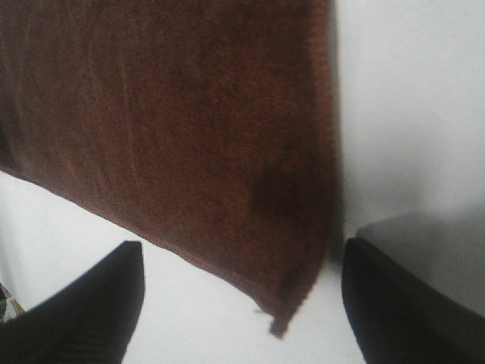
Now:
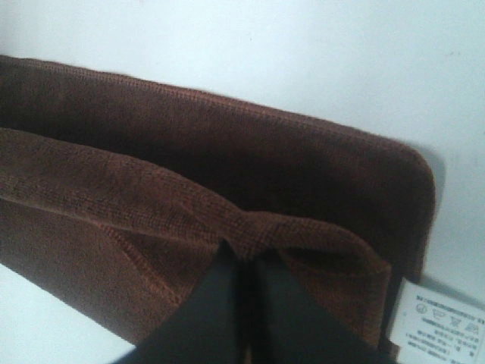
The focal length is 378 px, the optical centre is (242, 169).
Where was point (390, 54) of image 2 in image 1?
out of view
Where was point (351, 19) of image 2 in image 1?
out of view
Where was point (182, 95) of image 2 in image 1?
out of view
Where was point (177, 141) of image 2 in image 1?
out of view
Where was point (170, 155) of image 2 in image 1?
out of view
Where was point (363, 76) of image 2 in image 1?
out of view
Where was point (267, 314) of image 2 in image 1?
on the gripper
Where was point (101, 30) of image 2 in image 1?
out of view
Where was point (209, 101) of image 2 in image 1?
out of view
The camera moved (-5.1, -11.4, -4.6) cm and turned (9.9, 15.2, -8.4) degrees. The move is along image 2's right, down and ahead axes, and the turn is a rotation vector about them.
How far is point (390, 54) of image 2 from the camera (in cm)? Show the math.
Match in image 1: out of view, so can't triangulate
Estimated depth ≈ 15.4 cm
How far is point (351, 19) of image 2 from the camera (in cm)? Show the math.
Match in image 1: out of view, so can't triangulate
Estimated depth ≈ 16.0 cm
